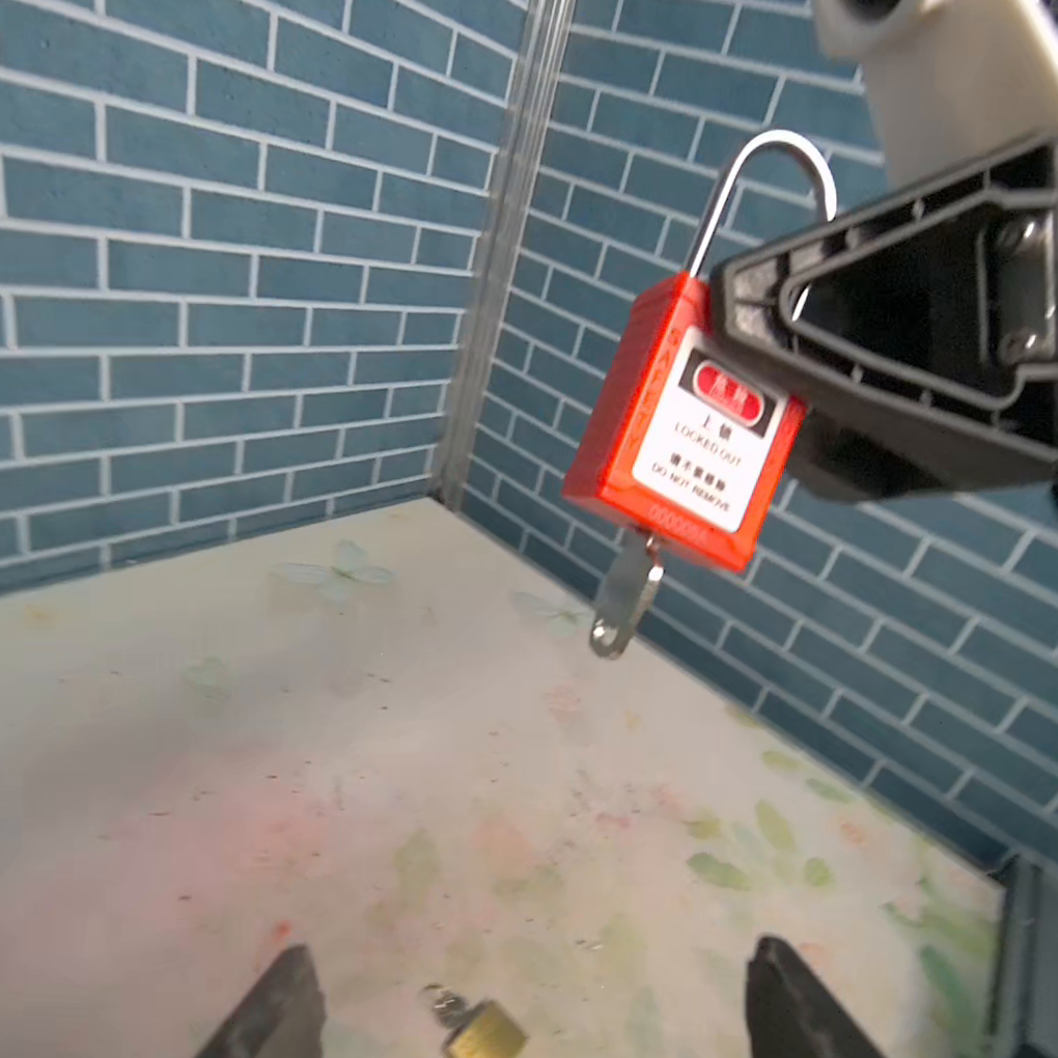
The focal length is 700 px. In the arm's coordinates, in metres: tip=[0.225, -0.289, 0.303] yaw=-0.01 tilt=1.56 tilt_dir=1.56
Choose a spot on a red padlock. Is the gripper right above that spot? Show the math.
Red padlock: at (689, 436)
Where the gripper would land: below the picture
Offset right in the picture: about 0.019 m
Offset up in the picture: about 0.072 m
Picture right, in the arm's axes = (cos(yaw), sin(yaw)) = (cos(-0.01), sin(-0.01)) = (1.000, -0.010)
Picture up, in the arm's axes = (-sin(yaw), cos(yaw)) = (0.010, 1.000)
Move = offset right * picture right + offset up * picture up = 0.019 * (1.000, -0.010) + 0.072 * (0.010, 1.000) = (0.020, 0.072) m
New position = tip + move = (0.225, -0.289) + (0.020, 0.072) = (0.245, -0.217) m
Distance to move = sqrt(0.020^2 + 0.072^2) = 0.075 m
Lined up (within 0.02 m)? 0.075 >= 0.02, so no
